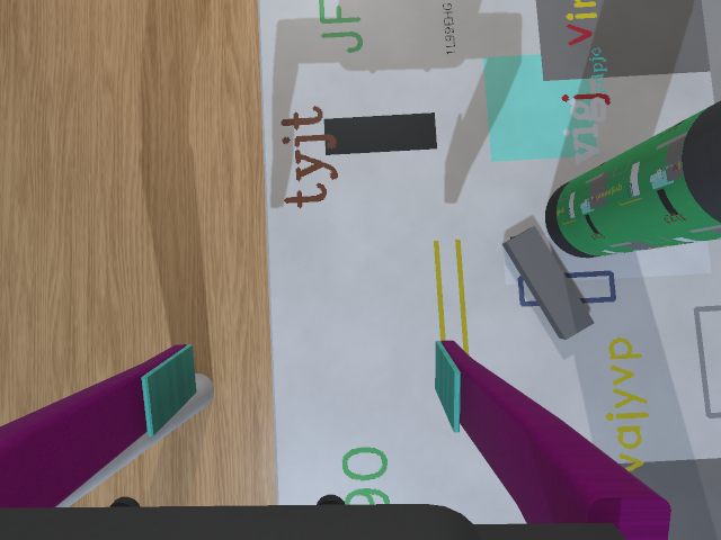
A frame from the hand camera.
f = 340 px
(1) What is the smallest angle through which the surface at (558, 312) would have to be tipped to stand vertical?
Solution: 89°
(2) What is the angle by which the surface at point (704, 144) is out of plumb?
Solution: 0°
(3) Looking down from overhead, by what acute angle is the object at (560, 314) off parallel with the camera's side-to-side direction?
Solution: 60°
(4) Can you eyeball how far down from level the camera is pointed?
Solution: 86°
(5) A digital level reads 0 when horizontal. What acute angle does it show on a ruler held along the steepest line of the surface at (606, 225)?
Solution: 90°
